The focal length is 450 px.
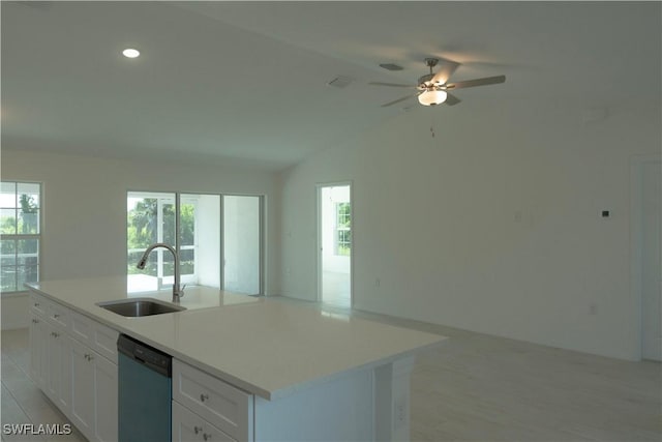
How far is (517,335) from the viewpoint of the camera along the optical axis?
5355mm

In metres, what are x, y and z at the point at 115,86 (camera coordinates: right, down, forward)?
(-2.11, -1.32, 4.43)

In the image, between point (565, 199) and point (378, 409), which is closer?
point (378, 409)

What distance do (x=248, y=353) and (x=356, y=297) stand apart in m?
5.50

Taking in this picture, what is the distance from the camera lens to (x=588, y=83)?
4.16 metres

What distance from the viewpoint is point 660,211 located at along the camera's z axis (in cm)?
455

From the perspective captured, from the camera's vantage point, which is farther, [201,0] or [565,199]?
[565,199]

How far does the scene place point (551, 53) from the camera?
3.47 m

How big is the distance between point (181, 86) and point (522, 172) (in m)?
3.91

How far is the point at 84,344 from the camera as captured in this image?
8.69 ft

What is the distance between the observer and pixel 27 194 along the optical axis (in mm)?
5824

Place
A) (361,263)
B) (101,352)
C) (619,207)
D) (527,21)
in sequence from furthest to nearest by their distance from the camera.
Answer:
(361,263) > (619,207) > (527,21) > (101,352)

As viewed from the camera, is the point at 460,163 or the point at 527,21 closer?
the point at 527,21

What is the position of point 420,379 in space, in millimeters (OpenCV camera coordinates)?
(784, 1386, 3969)

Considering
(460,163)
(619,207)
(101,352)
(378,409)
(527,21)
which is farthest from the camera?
(460,163)

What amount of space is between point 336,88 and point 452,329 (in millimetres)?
3342

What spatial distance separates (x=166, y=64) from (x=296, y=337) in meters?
3.17

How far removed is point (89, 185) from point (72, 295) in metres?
3.65

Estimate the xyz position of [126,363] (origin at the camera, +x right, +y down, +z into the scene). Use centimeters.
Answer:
(-97, 68, 216)

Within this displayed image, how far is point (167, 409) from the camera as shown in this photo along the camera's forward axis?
6.12ft

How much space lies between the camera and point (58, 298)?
3004 millimetres

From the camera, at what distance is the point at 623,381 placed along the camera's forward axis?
3.97 meters

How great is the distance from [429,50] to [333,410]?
295 cm
